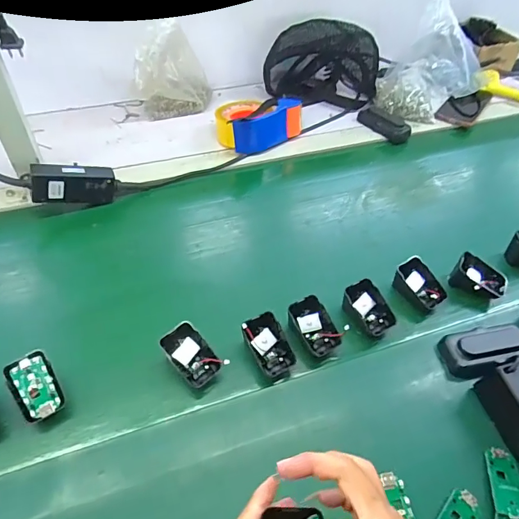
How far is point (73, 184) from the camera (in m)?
0.625
